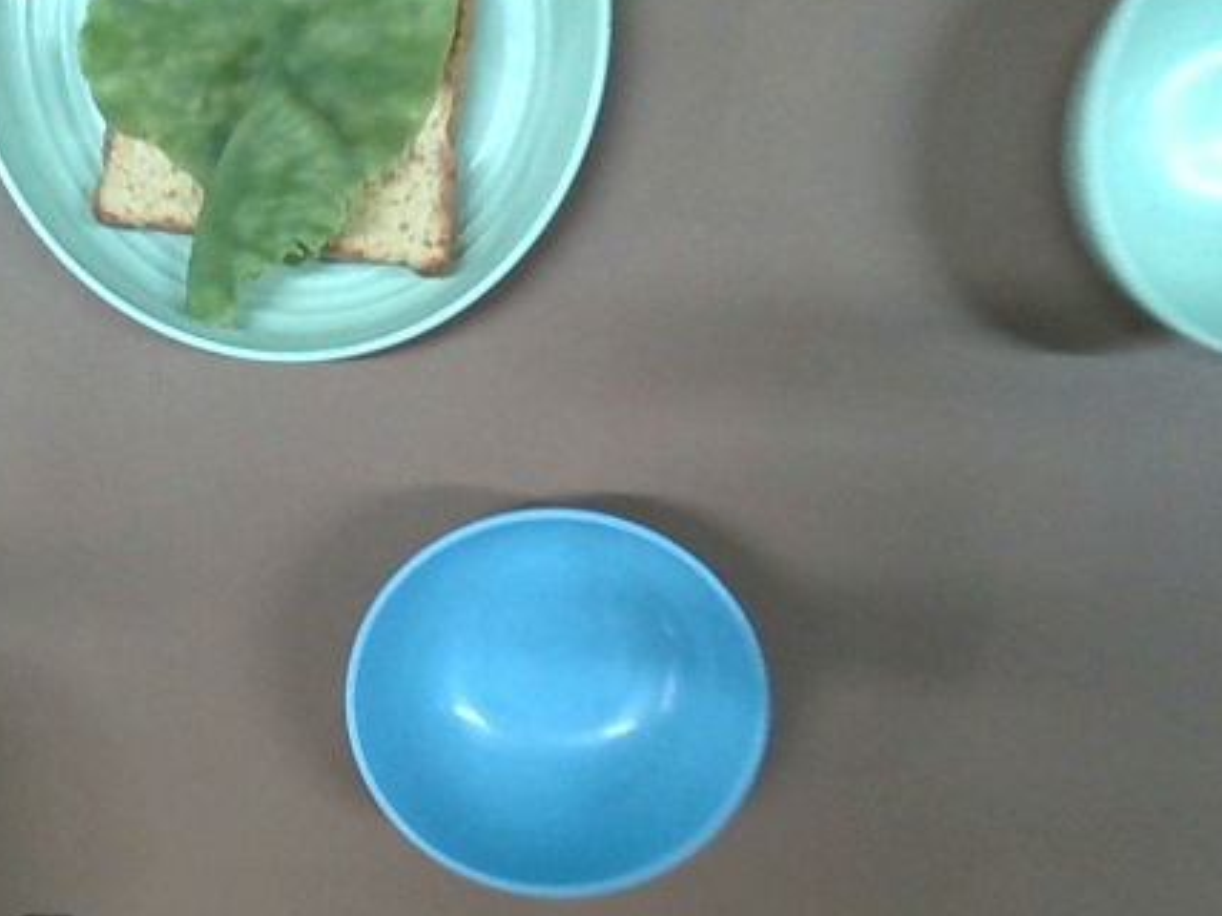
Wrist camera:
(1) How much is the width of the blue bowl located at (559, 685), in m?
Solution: 0.134
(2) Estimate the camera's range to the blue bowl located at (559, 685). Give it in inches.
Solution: 16.1
